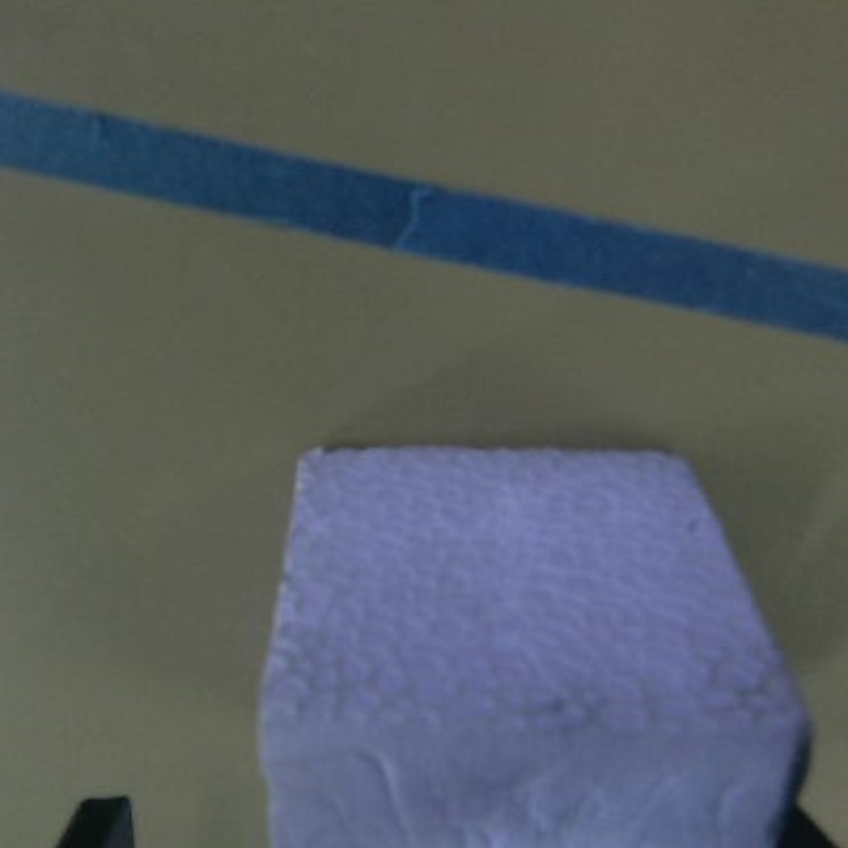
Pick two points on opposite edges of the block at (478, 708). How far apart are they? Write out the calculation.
True size ≈ 5.8 cm
Opposite edges: (261, 708), (804, 708)
Size in pixels = 804 − 261 = 543 px
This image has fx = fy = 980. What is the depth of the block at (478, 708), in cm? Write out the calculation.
Depth = focal length × true size / size in pixels = 980 × 5.8 / 543 = 10.5 cm
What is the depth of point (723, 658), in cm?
11.1
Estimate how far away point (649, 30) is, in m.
0.124
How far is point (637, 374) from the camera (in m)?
0.146
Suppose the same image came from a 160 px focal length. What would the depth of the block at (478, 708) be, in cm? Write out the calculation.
Depth = focal length × true size / size in pixels = 160 × 5.8 / 543 = 1.7 cm
